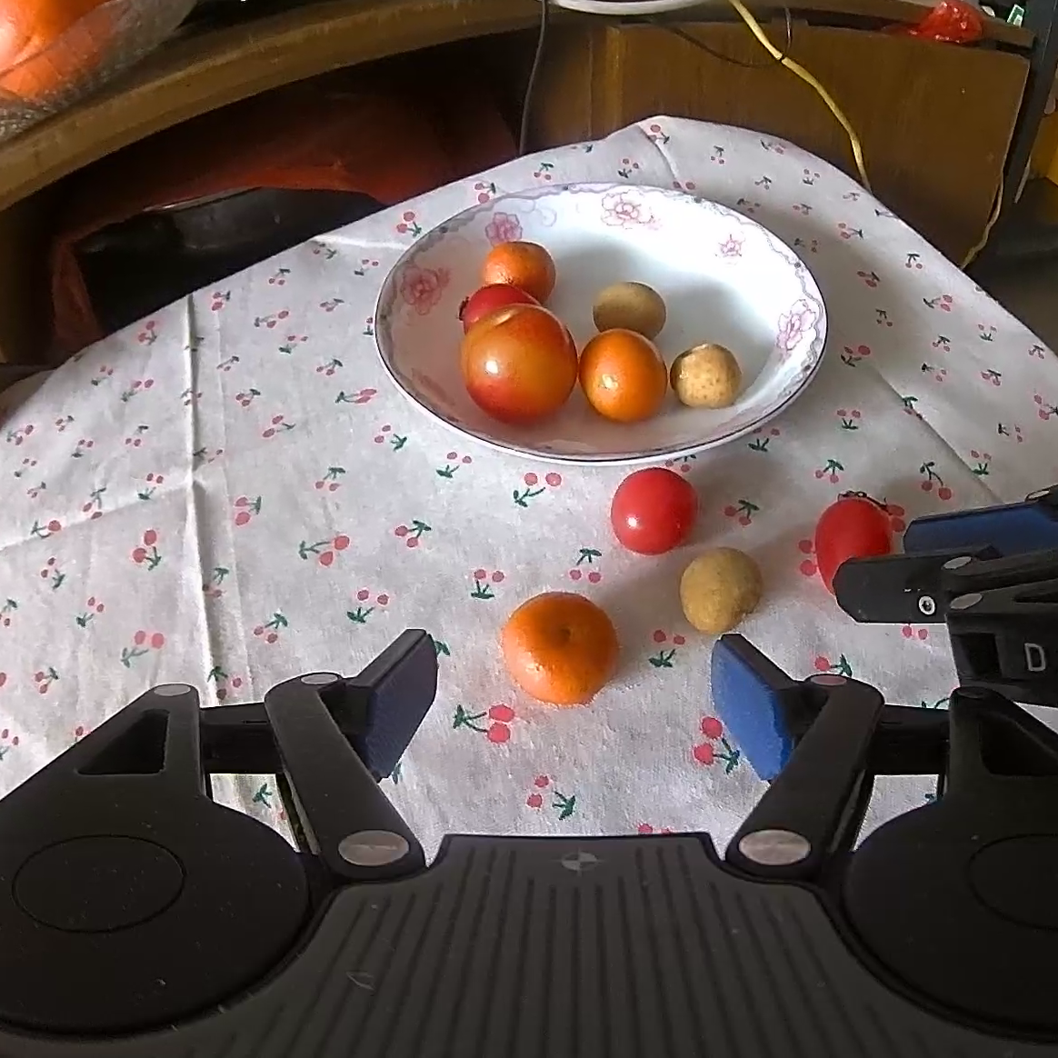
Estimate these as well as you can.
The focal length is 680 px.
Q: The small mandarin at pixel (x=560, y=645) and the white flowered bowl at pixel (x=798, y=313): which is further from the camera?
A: white flowered bowl
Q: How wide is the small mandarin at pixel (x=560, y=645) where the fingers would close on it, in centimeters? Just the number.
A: 3.2
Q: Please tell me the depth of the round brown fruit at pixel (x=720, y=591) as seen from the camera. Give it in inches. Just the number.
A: 7.6
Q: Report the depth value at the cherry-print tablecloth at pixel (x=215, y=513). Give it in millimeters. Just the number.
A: 235
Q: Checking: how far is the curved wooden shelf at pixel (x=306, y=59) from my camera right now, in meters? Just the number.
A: 0.258
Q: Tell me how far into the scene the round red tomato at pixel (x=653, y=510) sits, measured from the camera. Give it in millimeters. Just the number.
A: 212
